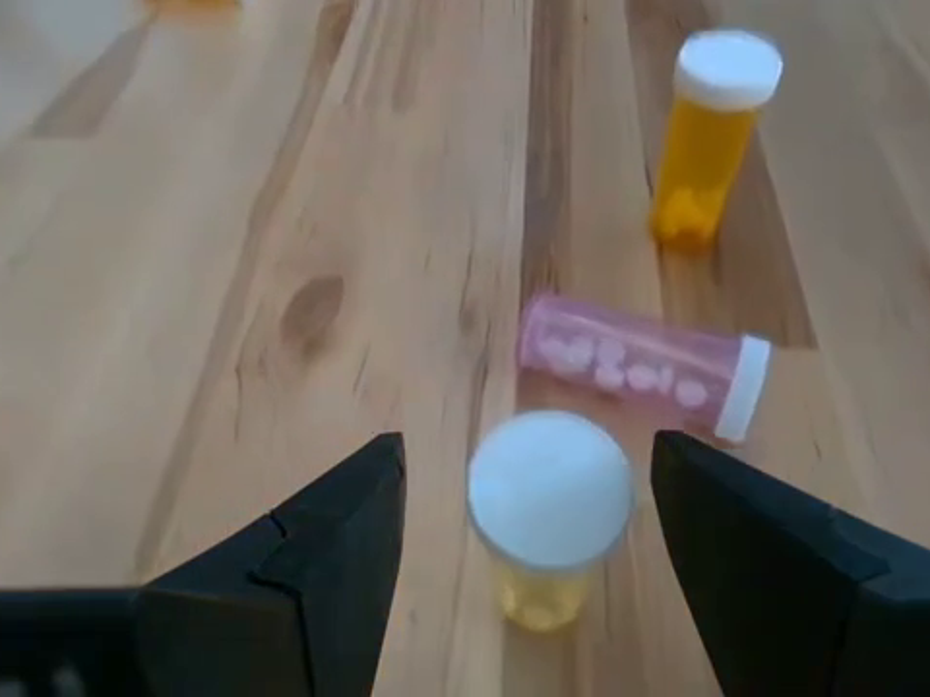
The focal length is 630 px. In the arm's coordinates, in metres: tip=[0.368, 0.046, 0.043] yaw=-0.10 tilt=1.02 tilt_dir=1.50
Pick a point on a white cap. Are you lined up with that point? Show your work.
White cap: pixel (551, 490)
Going straight down, the gripper lands at: (540, 455)
Offset right in the picture ≈ 0.001 m
Offset up in the picture ≈ -0.009 m
Picture right, in the arm's axes = (cos(yaw), sin(yaw)) = (cos(-0.10), sin(-0.10)) = (0.995, -0.100)
Picture up, in the arm's axes = (-sin(yaw), cos(yaw)) = (0.100, 0.995)
Move = offset right × picture right + offset up × picture up = 0.001 × (0.995, -0.100) + (-0.009) × (0.100, 0.995) = (0.000, -0.009) m
Target = tip + move = (0.368, 0.046) + (0.000, -0.009) = (0.368, 0.037) m
Distance to move = √(0.000² + (-0.009)²) = 0.009 m
Lined up (within 0.02 m)? 0.009 < 0.02, so yes
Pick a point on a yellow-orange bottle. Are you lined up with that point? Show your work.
Yellow-orange bottle: pixel (727, 76)
Going straight down, the gripper lands at: (540, 455)
Offset right in the picture ≈ 0.053 m
Offset up in the picture ≈ 0.098 m
Picture right, in the arm's axes = (cos(yaw), sin(yaw)) = (cos(-0.10), sin(-0.10)) = (0.995, -0.100)
Picture up, in the arm's axes = (-sin(yaw), cos(yaw)) = (0.100, 0.995)
Move = offset right × picture right + offset up × picture up = 0.053 × (0.995, -0.100) + 0.098 × (0.100, 0.995) = (0.063, 0.092) m
Target = tip + move = (0.368, 0.046) + (0.063, 0.092) = (0.431, 0.138) m
Distance to move = √(0.063² + 0.092²) = 0.112 m
Lined up (within 0.02 m)? 0.112 ≥ 0.02, so no
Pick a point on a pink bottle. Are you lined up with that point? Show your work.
Pink bottle: pixel (684, 370)
Going straight down, the gripper lands at: (540, 455)
Offset right in the picture ≈ 0.043 m
Offset up in the picture ≈ 0.049 m
Picture right, in the arm's axes = (cos(yaw), sin(yaw)) = (cos(-0.10), sin(-0.10)) = (0.995, -0.100)
Picture up, in the arm's axes = (-sin(yaw), cos(yaw)) = (0.100, 0.995)
Move = offset right × picture right + offset up × picture up = 0.043 × (0.995, -0.100) + 0.049 × (0.100, 0.995) = (0.048, 0.044) m
Target = tip + move = (0.368, 0.046) + (0.048, 0.044) = (0.416, 0.090) m
Distance to move = √(0.048² + 0.044²) = 0.065 m
Lined up (within 0.02 m)? 0.065 ≥ 0.02, so no
